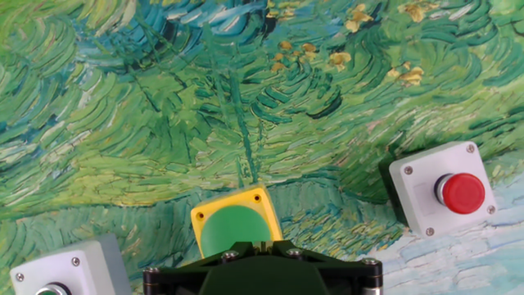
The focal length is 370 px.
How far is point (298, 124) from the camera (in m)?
0.400
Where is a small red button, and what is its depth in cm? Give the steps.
Position in the image: (463, 189)
Edge pixels: (442, 193), (484, 193)
Span in the image = 484 − 442 = 42 px
True span ≈ 3.3 cm
Distance from the camera = focal length × true span ÷ span in the image = 370 × 3.3 ÷ 42 = 29.1 cm
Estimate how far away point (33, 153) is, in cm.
40.2
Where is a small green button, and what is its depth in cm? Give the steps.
Position in the image: (235, 224)
Edge pixels: (201, 236), (263, 219)
Span in the image = √((263 − 201)² + (236 − 219)²) = 64 px
True span ≈ 5.4 cm
Distance from the camera = focal length × true span ÷ span in the image = 370 × 5.4 ÷ 64 = 31.2 cm
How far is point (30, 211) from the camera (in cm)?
40.3
